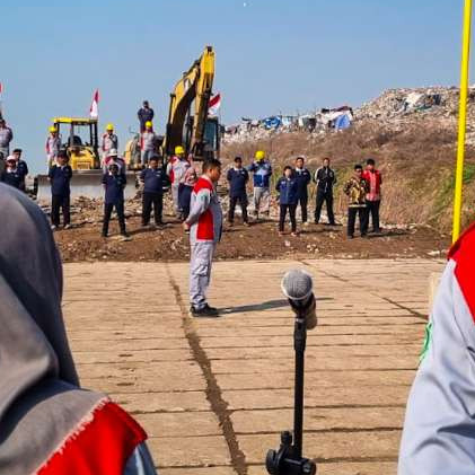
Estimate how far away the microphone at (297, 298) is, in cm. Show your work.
Edges: (296, 267), (306, 329)
True size across the view ≈ 19.5 cm
Size in the image = sqrt((306 - 296)^2 + (329 - 267)^2) = 63 px
Focal length ≈ 970 px
Distance = focal length * true size / size in the image = 970 * 19.5 / 63 = 300.2 cm
